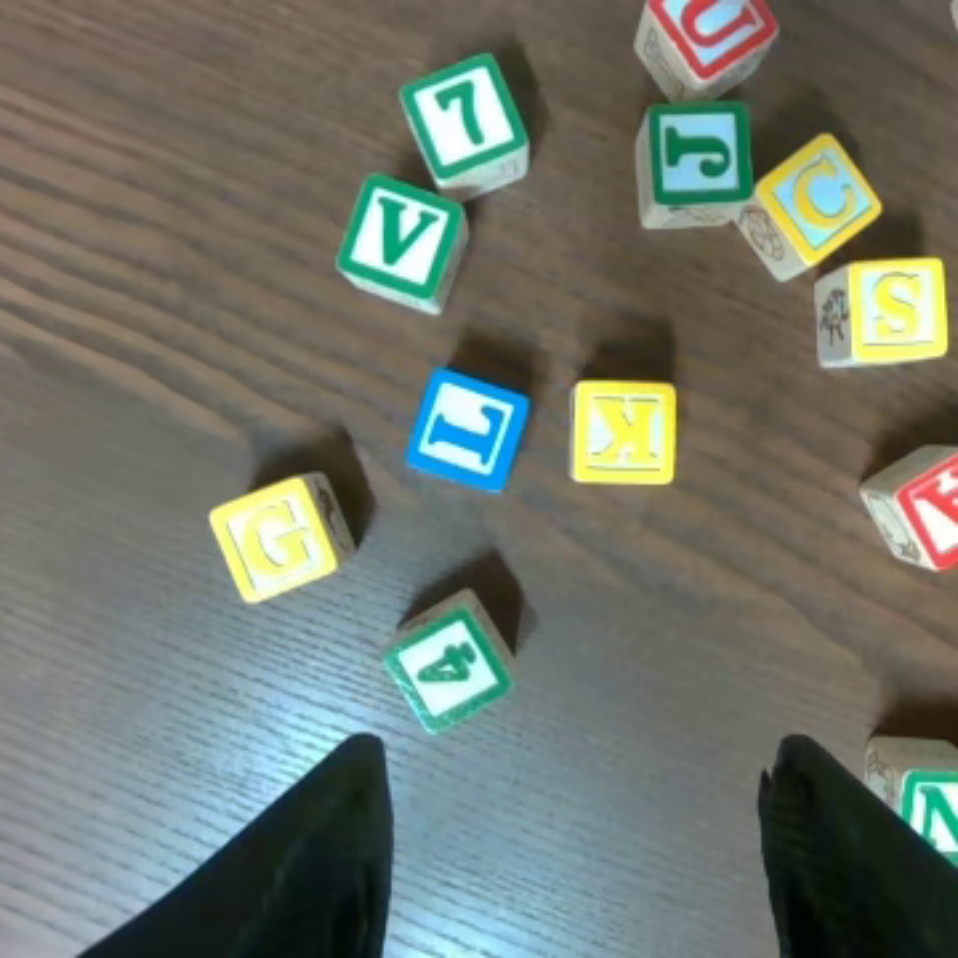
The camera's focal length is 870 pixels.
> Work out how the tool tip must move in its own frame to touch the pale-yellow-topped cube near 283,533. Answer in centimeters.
Go 8.4 centimeters left, 5.4 centimeters down and 15.0 centimeters forward.
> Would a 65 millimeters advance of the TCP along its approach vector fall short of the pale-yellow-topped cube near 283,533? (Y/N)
Y
